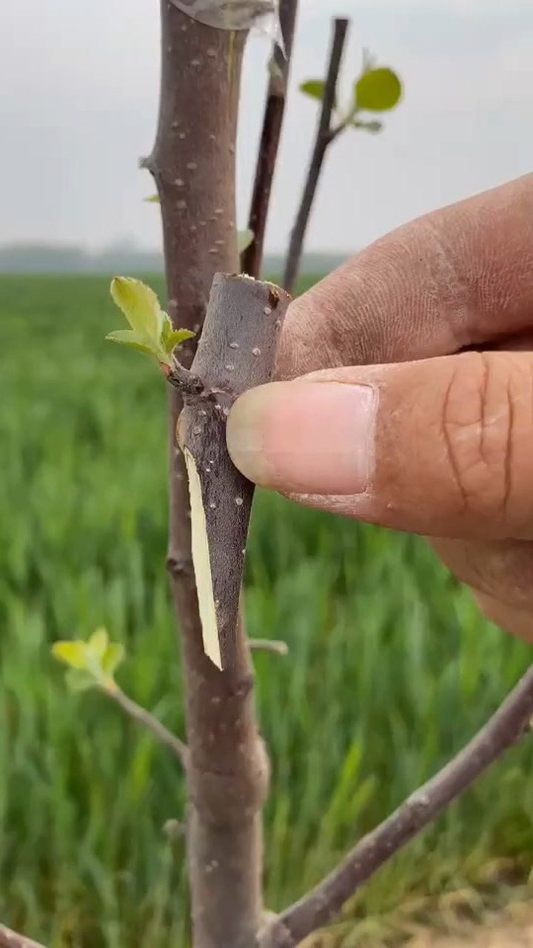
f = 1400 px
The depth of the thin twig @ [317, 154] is 22 cm.
